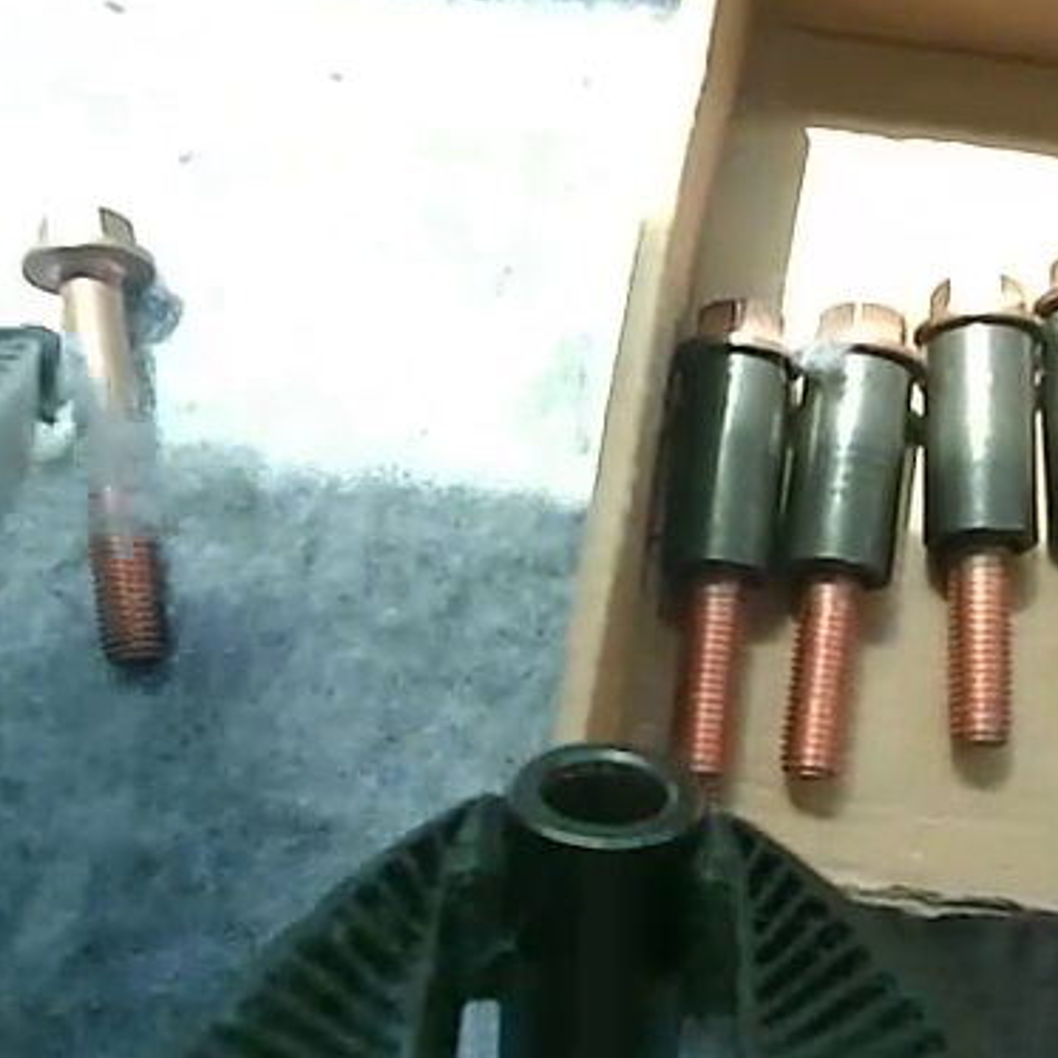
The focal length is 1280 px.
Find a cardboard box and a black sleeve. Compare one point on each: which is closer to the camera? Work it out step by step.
Cardboard box: at (662, 350), depth ≈ 18.0 cm
Black sleeve: at (594, 945), depth ≈ 11.2 cm
Compare the depths: 11.2 < 18.0
Closer: black sleeve
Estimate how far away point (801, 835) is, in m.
0.198
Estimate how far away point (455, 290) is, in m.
0.221
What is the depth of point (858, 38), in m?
0.232
